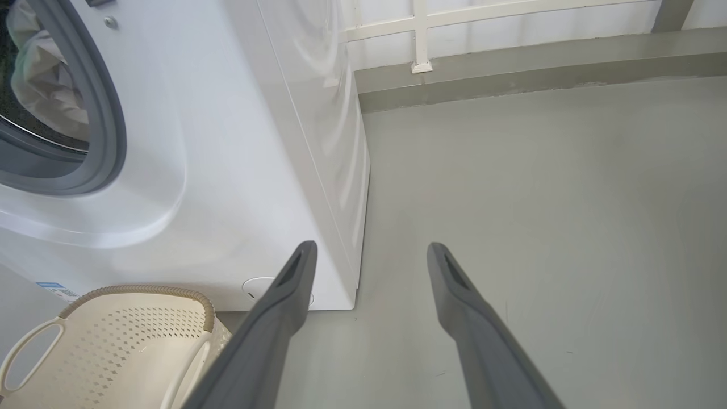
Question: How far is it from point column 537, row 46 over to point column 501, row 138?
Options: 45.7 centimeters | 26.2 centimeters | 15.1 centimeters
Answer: 45.7 centimeters

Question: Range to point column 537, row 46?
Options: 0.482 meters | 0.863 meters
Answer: 0.863 meters

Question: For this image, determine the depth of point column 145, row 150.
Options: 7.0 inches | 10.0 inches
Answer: 10.0 inches

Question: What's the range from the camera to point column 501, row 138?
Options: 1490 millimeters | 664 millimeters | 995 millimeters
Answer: 664 millimeters

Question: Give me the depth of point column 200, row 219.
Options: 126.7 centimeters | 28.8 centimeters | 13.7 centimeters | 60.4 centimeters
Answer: 28.8 centimeters

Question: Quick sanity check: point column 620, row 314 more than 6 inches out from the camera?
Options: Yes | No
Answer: Yes

